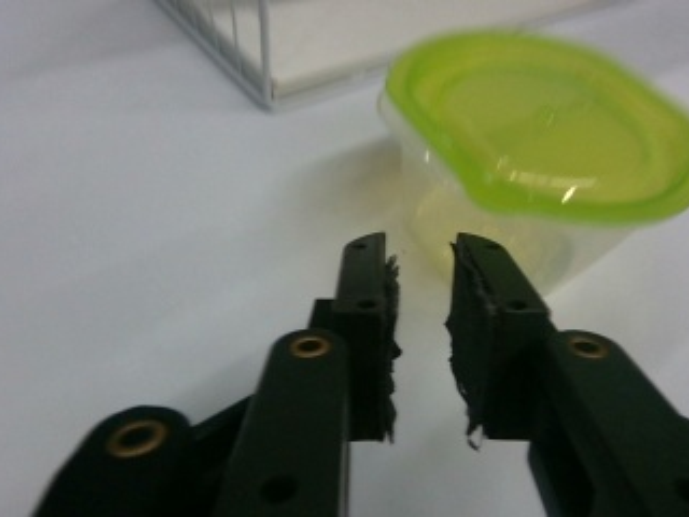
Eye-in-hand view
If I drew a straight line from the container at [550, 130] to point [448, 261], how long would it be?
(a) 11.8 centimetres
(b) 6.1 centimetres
(b) 6.1 centimetres
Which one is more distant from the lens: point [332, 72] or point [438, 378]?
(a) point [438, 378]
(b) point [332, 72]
(b) point [332, 72]
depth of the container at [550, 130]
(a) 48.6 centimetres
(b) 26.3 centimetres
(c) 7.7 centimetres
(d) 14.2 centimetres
(d) 14.2 centimetres
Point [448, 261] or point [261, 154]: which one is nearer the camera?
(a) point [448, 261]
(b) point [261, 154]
(a) point [448, 261]
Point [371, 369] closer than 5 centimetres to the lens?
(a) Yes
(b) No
(b) No
